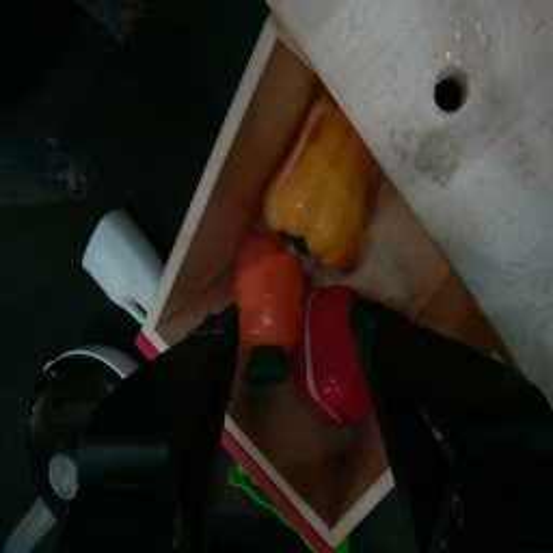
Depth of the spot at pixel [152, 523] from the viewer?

Roughly 6.6 cm from the viewpoint.

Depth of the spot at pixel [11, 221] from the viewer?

Roughly 29.0 cm from the viewpoint.

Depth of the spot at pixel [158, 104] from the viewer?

Roughly 23.8 cm from the viewpoint.

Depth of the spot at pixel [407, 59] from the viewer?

Roughly 8.8 cm from the viewpoint.

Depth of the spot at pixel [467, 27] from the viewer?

Roughly 8.4 cm from the viewpoint.

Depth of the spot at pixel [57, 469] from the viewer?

Roughly 23.7 cm from the viewpoint.

